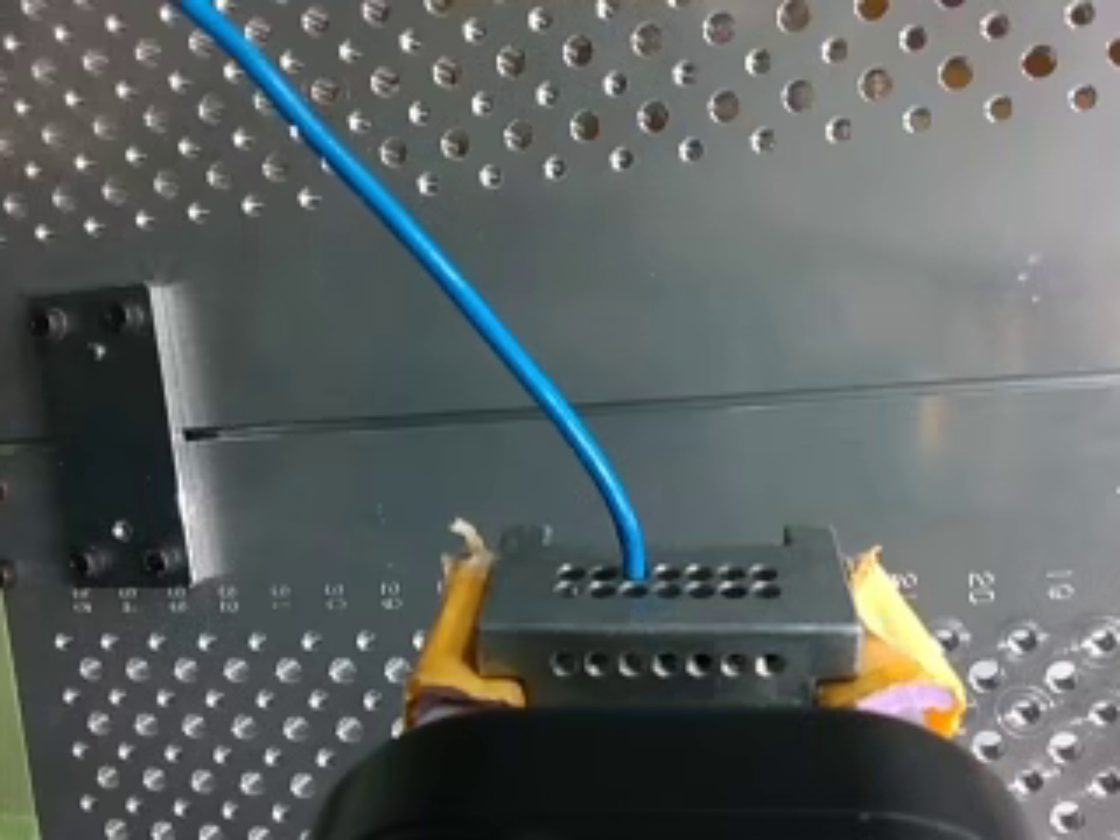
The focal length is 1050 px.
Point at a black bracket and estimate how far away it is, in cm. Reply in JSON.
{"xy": [96, 327], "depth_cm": 34.4}
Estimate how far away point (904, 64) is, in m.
0.273
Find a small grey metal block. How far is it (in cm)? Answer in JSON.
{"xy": [733, 631], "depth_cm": 10.7}
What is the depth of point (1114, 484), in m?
0.276
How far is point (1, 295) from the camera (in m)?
0.358
